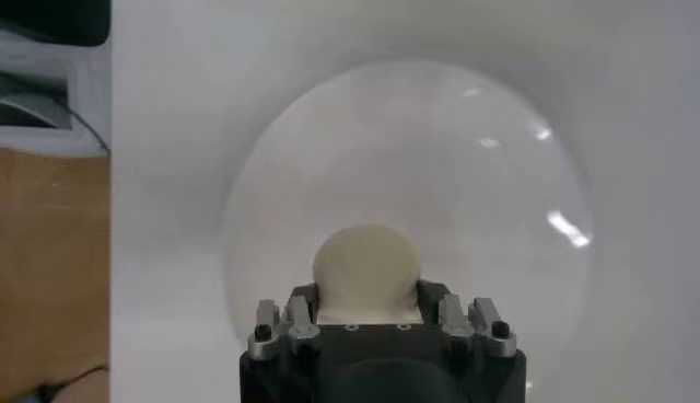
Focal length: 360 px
The camera depth at the spot at (15, 211) is 103.2 centimeters.
The depth of the spot at (579, 149) is 33.8 centimeters.
The camera depth at the spot at (222, 314) is 30.6 centimeters.
In terms of distance to the camera, between the spot at (68, 217) and the spot at (470, 91) the larger belongs to the spot at (68, 217).
Along the camera's viewing axis, the spot at (540, 92) is 33.0 centimeters out.
From the viewpoint of this photo, the spot at (209, 29) is 29.0 centimeters away.
The actual distance between the spot at (15, 211) and the spot at (540, 92) is close to 134.5 centimeters.
As the crow flies, the spot at (222, 314) to the spot at (209, 29) is 23.5 centimeters.
